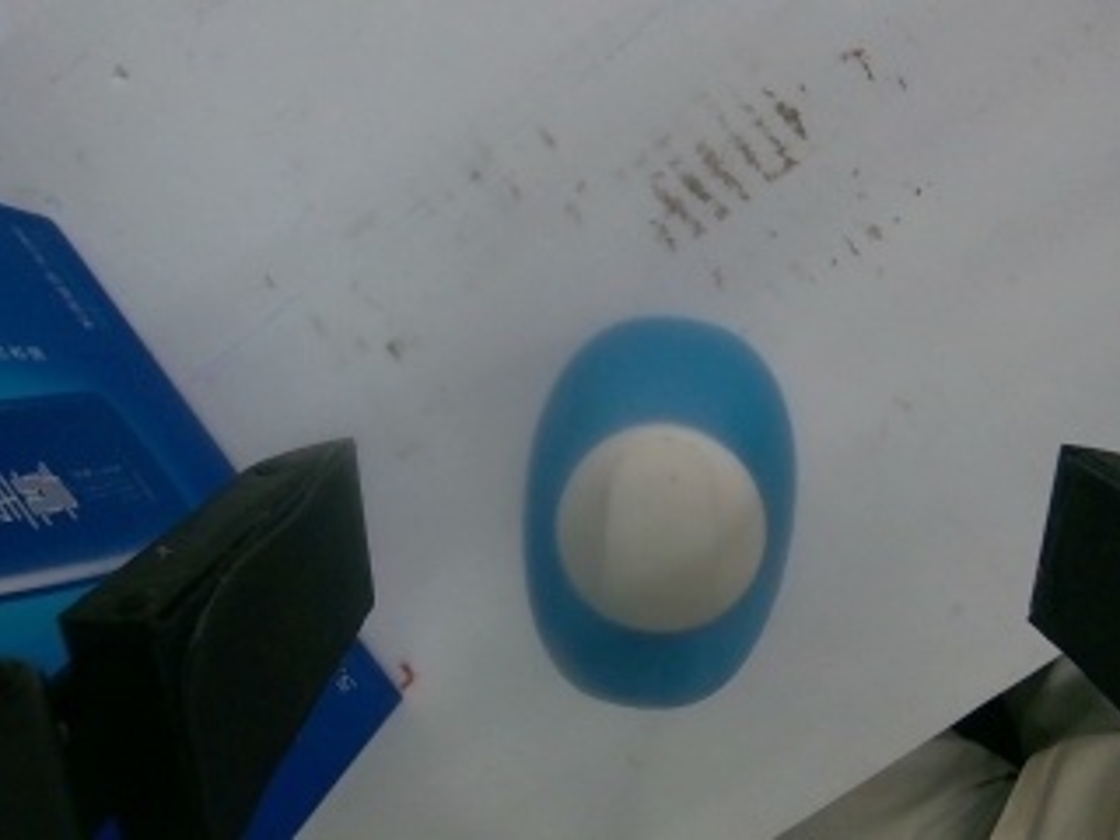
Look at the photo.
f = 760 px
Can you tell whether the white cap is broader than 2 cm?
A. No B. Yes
B
